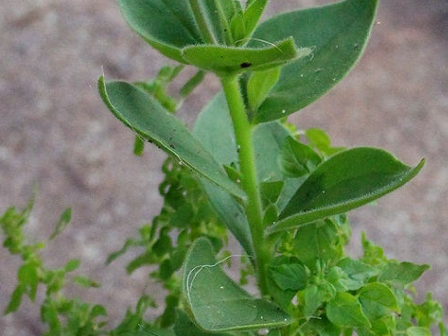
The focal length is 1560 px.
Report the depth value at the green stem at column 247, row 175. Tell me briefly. The distance between the lens and the green stem at column 247, row 175 is 30.1 cm.
